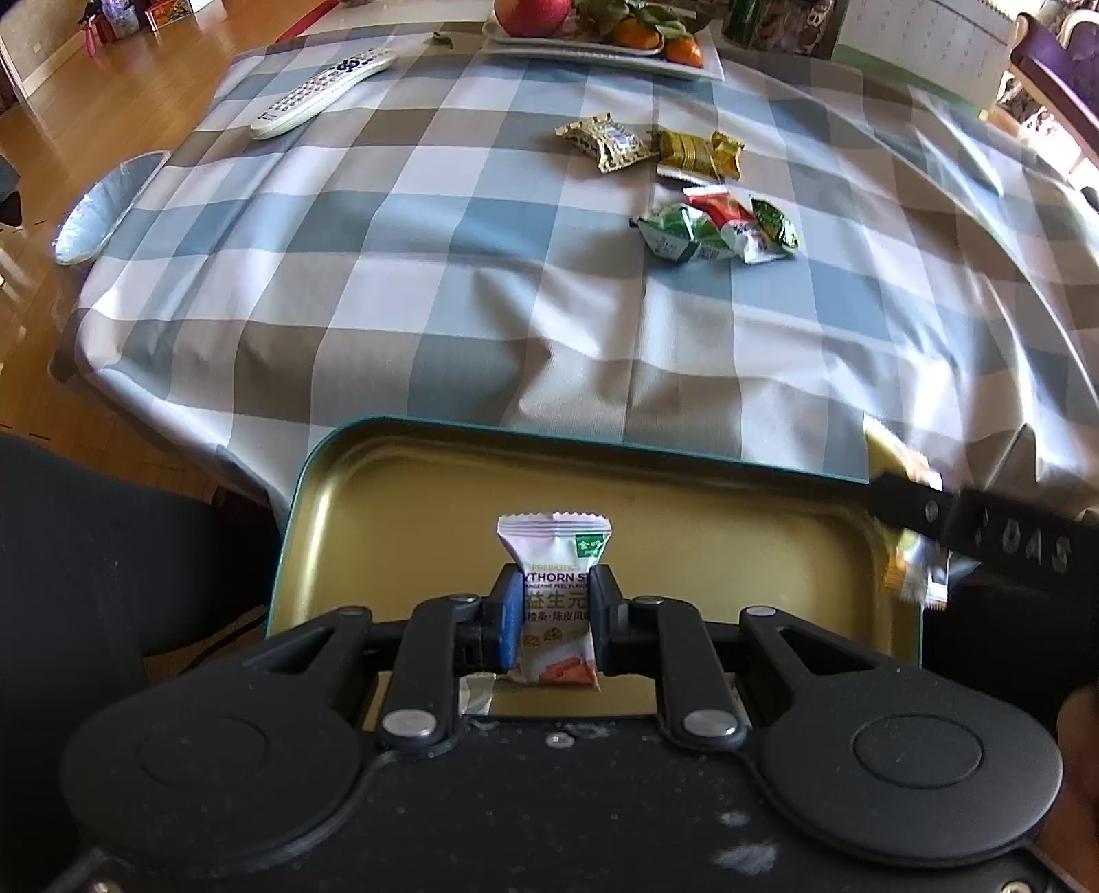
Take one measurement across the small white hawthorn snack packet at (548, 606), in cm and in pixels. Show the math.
True size ≈ 5.0 cm
Endpoints: (543, 684), (555, 511)
Size in the image = √((555 - 543)² + (684 - 511)²) = 173 px
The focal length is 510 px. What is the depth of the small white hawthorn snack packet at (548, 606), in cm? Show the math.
Depth = focal length × true size / size in the image = 510 × 5.0 / 173 = 14.7 cm
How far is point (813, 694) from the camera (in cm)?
6.2
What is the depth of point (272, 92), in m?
0.41
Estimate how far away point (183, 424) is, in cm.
25.7
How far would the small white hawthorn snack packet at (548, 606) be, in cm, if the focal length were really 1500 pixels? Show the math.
Depth = focal length × true size / size in the image = 1500 × 5.0 / 173 = 43.4 cm
